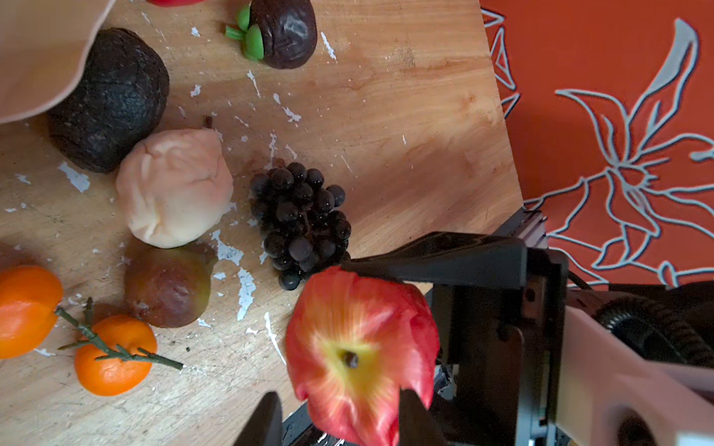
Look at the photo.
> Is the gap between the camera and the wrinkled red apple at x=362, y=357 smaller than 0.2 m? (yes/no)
Yes
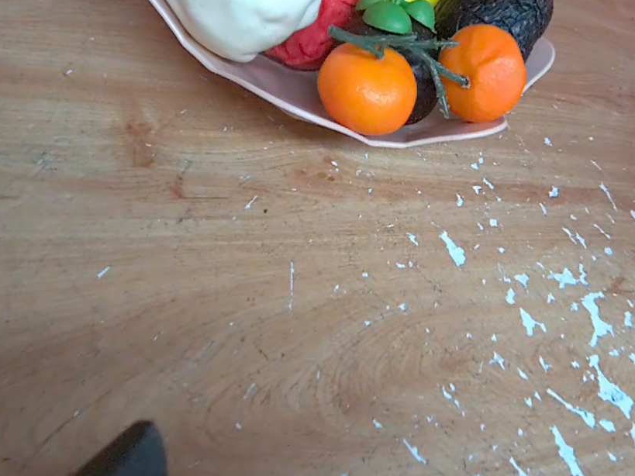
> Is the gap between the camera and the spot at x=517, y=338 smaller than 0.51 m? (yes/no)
Yes
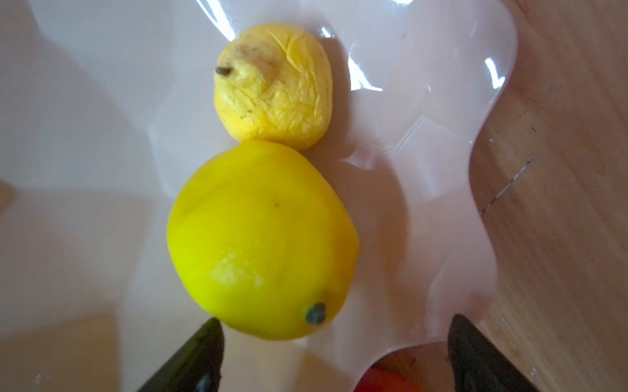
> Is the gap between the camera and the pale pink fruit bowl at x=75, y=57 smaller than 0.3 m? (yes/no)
Yes
